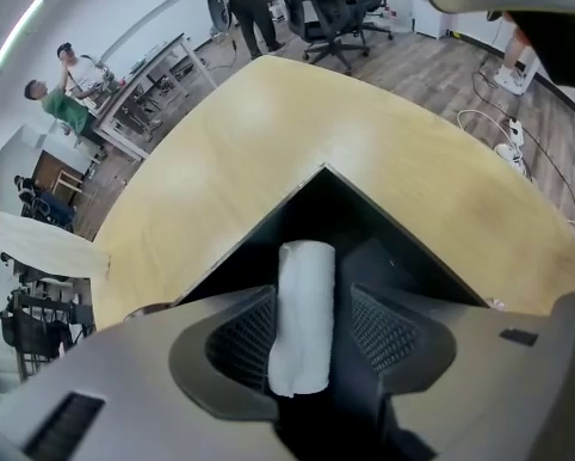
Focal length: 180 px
Q: Pixel (453, 59) is how far from the camera, in centimeters?
A: Looks like 77.3 cm.
Q: Give me the depth of pixel (251, 204). In centimeters, please.
A: Pixel (251, 204) sits about 16.4 cm away.
Q: In this image, is pixel (325, 81) over 10 cm away from the camera? True or false?
A: true
Q: Can you tell how far pixel (419, 73) is from the camera, in centimeters?
A: 88.0 cm from the camera.
Q: pixel (190, 207) further than 50 cm from cam
True or false?
A: false
Q: Tell me how far into the scene pixel (172, 103) sits, measured from the camera. In centimeters, please.
A: 216.7 cm, roughly.
Q: How far from pixel (186, 111) is pixel (172, 103), in centimeters?
A: It's about 76.0 cm.
